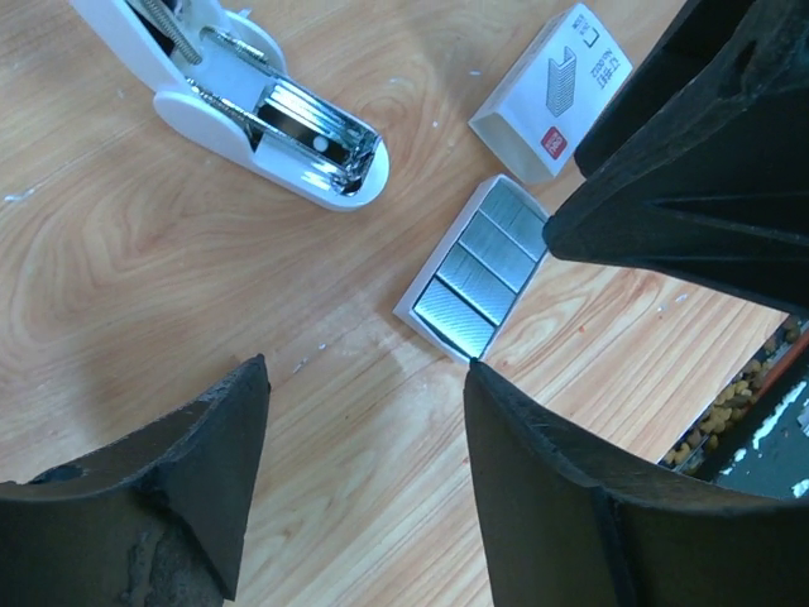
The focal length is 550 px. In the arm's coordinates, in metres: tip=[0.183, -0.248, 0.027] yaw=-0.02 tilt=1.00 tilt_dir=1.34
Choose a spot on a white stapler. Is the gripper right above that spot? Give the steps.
White stapler: pixel (195, 49)
Spot straight below the gripper: (346, 370)
Error right in the image: about -0.049 m
Error up in the image: about 0.077 m
Image right, in the arm's axes = (cos(yaw), sin(yaw)) = (cos(-0.02), sin(-0.02)) = (1.000, -0.020)
Image up, in the arm's axes = (-sin(yaw), cos(yaw)) = (0.020, 1.000)
Move = error right * image right + error up * image up = -0.049 * (1.000, -0.020) + 0.077 * (0.020, 1.000) = (-0.047, 0.078) m
Target = tip + move = (0.183, -0.248) + (-0.047, 0.078) = (0.136, -0.170) m
Distance to move = sqrt((-0.047)^2 + 0.078^2) = 0.091 m
Lined up (within 0.02 m)? 0.091 >= 0.02, so no
